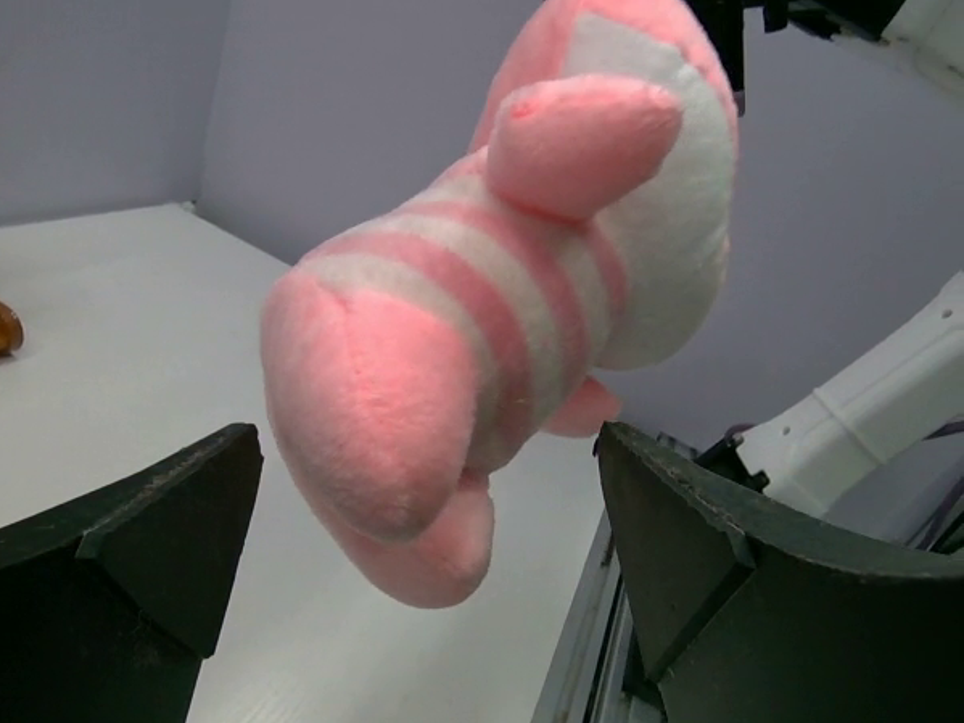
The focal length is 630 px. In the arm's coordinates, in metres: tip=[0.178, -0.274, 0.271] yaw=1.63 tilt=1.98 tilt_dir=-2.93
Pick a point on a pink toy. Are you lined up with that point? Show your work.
Pink toy: pixel (443, 330)
Going straight down, the gripper lands at: (428, 433)
Gap right in the picture ≈ -0.007 m, after correcting for the viewing angle (in raw pixels, the point is right of the landing spot)
Gap up in the picture ≈ -0.018 m, after correcting for the viewing angle (in raw pixels, the point is above the landing spot)
Picture right, in the arm's axes = (cos(yaw), sin(yaw)) = (cos(1.63), sin(1.63)) = (-0.059, 0.998)
Picture up, in the arm's axes = (-sin(yaw), cos(yaw)) = (-0.998, -0.059)
Move = gap right * picture right + gap up * picture up = -0.007 * (-0.059, 0.998) + (-0.018) * (-0.998, -0.059) = (0.018, -0.006) m
New position = tip + move = (0.178, -0.274) + (0.018, -0.006) = (0.196, -0.280) m
Distance to move = sqrt(0.018^2 + (-0.006)^2) = 0.019 m
Lined up (within 0.02 m)? 0.019 < 0.02, so yes
